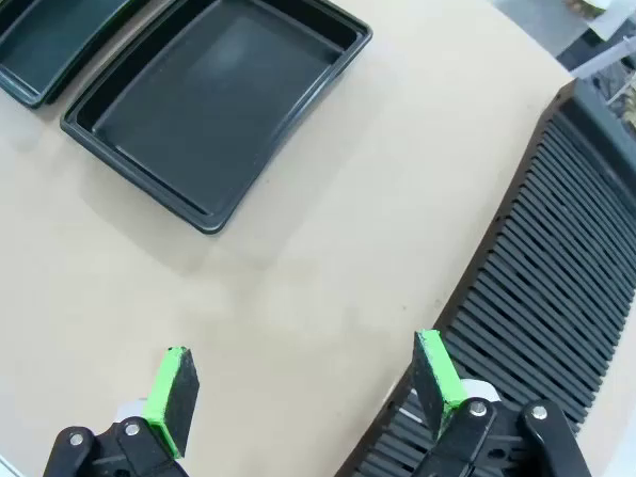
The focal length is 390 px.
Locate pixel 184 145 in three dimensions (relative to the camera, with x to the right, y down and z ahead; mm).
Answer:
(-90, -63, 245)

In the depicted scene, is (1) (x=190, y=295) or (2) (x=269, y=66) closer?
(1) (x=190, y=295)

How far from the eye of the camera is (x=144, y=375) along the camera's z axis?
22.0 centimetres

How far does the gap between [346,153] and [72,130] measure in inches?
7.37

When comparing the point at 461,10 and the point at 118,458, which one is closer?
the point at 118,458

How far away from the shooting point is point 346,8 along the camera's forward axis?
0.289 meters

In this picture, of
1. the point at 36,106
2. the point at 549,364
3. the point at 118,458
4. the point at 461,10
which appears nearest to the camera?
the point at 118,458

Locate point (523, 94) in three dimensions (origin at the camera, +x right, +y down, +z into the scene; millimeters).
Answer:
(193, -137, 312)

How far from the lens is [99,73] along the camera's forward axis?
0.214m

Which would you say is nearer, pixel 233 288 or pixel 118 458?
pixel 118 458

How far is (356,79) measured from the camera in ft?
0.915

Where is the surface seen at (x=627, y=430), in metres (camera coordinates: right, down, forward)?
(0.346, 0.212, 0.290)

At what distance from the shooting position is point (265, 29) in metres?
0.270

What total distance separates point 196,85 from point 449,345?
250mm

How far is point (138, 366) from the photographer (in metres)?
0.220

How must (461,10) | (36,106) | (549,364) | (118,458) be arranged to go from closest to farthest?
(118,458), (36,106), (549,364), (461,10)

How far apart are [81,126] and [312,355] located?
0.217m

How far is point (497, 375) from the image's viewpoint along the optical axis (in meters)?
0.242

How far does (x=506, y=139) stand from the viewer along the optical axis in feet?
0.978

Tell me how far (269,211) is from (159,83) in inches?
4.95

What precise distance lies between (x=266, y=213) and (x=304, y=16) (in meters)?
0.160

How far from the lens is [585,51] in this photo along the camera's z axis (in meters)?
1.382

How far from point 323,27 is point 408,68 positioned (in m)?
0.076
